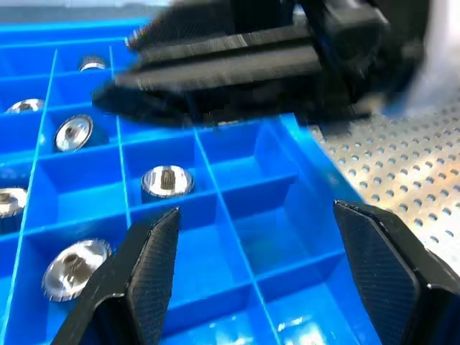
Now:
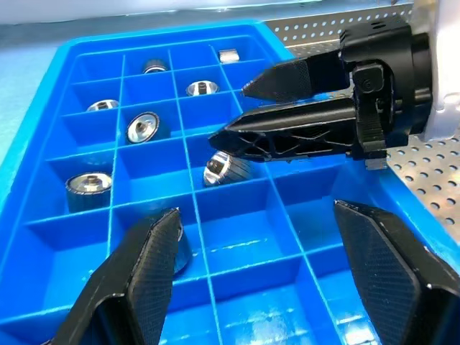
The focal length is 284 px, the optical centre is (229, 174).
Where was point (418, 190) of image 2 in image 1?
[372, 197]
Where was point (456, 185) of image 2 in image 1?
[407, 190]
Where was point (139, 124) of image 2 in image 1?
[69, 129]
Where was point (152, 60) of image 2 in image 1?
[89, 56]
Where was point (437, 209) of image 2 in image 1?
hidden
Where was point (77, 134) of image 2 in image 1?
out of view
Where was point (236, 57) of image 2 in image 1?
hidden
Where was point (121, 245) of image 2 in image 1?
on the gripper
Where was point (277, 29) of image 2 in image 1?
hidden
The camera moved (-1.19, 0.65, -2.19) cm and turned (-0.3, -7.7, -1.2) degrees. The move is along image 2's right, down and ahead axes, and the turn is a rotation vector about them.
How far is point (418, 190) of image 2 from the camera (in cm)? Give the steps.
Match in image 1: (372, 197)
Lens distortion: small
Without the rotation = (372, 197) rotated by (0.3, 7.7, 1.2) degrees = (423, 201)
Parallax in y = 201 - 190 = 11 px
Pixels from centre = 201 - 174 = 27 px
Depth = (focal length * move down - pixels from centre * move ahead) / parallax = (284 * 0.65 - 27 * (-2.19)) / 11 = (184.6 - (-59.13)) / 11 = 243.73 / 11 = 22.2 cm
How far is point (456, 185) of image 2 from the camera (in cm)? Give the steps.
Match in image 1: (407, 190)
Lens distortion: small
Without the rotation = (407, 190) rotated by (0.3, 7.7, 1.2) degrees = (465, 195)
Parallax in y = 195 - 185 = 10 px
Pixels from centre = 195 - 174 = 21 px
Depth = (focal length * move down - pixels from centre * move ahead) / parallax = (284 * 0.65 - 21 * (-2.19)) / 10 = (184.6 - (-45.99)) / 10 = 230.59 / 10 = 23.1 cm
